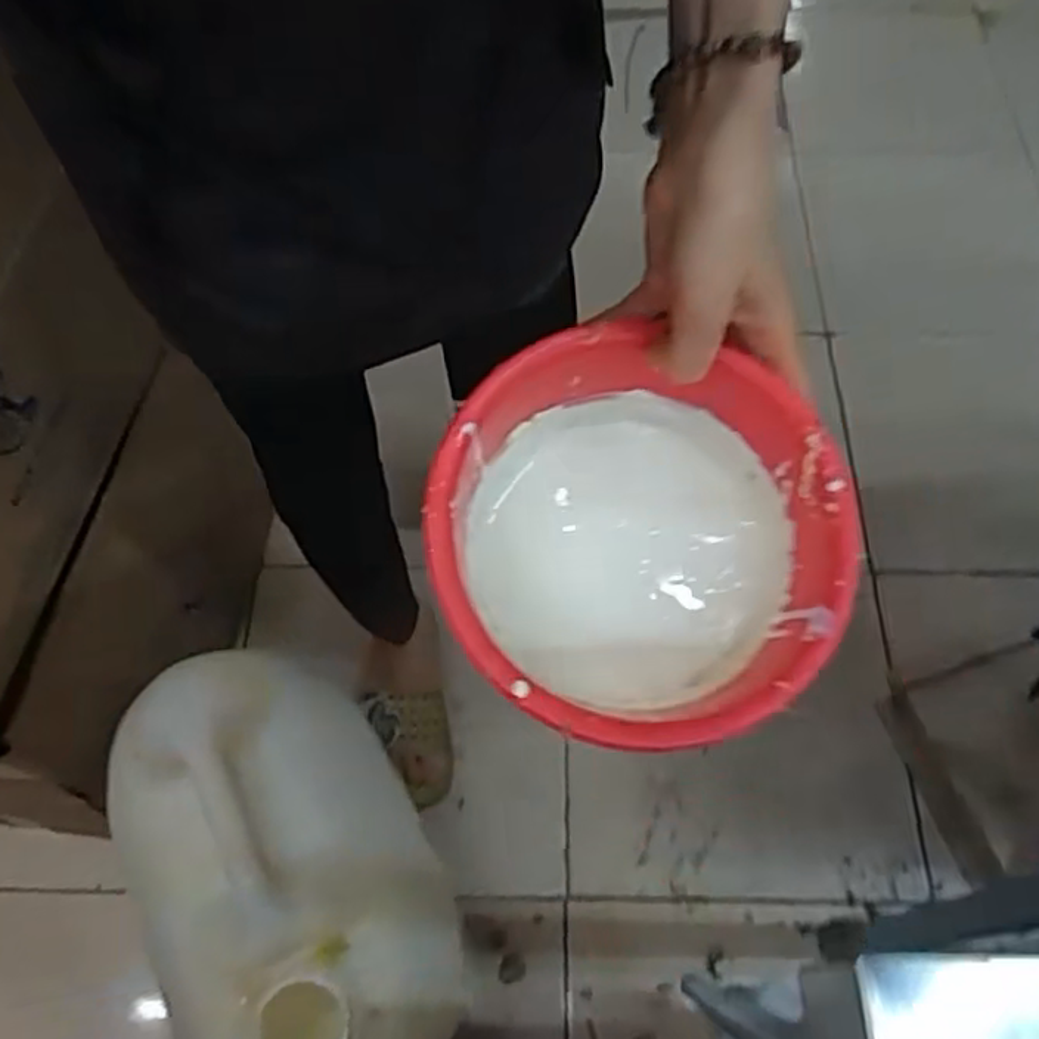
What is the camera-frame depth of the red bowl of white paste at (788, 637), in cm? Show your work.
Edges: (423, 533), (860, 533)
Physical size parallel to the image plane ≈ 21.5 cm
Apparent size = 860 - 423 = 437 px
Focal length ≈ 920 px
Distance from the camera = focal length · physical size / apparent size = 920 · 21.5 / 437 = 45.3 cm
